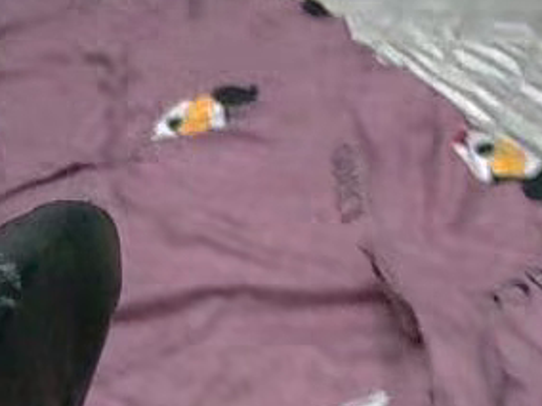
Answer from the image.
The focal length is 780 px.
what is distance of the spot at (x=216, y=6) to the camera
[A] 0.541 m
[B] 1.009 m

B

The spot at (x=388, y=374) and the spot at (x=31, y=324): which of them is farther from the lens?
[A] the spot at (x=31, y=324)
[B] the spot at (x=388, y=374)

B

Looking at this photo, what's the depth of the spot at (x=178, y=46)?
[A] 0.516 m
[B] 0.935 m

B

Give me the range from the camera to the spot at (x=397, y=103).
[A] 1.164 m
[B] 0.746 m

B

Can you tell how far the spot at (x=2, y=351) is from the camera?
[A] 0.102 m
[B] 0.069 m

B

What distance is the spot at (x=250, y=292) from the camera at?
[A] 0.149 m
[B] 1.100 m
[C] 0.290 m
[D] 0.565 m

D

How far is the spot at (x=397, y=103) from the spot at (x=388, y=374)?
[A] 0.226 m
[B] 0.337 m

B

